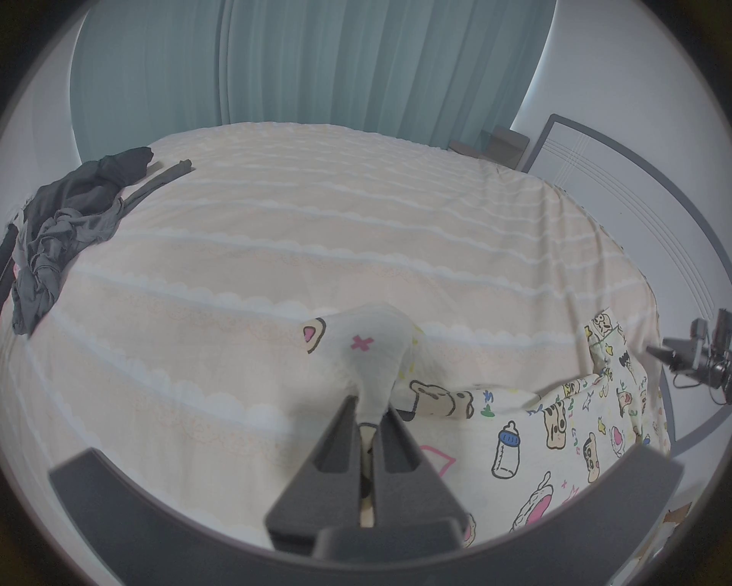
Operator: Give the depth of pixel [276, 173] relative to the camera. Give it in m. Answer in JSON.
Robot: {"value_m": 0.30}
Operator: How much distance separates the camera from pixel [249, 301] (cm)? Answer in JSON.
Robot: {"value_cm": 15}
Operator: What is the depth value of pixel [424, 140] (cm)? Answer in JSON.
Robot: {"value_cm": 100}
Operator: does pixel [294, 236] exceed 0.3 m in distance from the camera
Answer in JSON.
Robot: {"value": false}
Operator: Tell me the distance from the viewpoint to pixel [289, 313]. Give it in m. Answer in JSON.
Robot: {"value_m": 0.15}
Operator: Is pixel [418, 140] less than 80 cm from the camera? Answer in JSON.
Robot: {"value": false}
